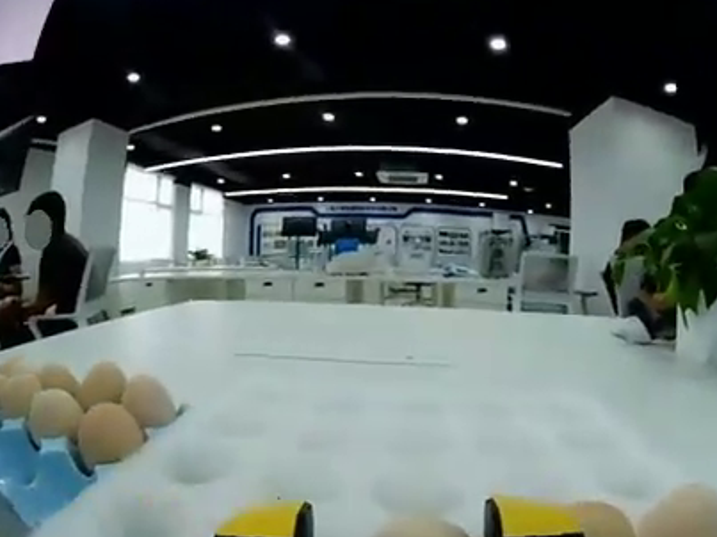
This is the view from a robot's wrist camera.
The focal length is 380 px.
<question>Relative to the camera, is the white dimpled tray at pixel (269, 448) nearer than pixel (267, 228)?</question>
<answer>Yep.</answer>
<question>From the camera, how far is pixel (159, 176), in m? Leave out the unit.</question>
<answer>5.310</answer>
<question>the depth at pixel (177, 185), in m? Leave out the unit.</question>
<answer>5.741</answer>
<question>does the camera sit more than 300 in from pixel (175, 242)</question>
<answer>Nope.</answer>
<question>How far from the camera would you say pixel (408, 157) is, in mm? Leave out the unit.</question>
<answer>5499</answer>
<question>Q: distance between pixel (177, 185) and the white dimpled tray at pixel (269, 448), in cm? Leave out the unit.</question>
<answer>651.9</answer>
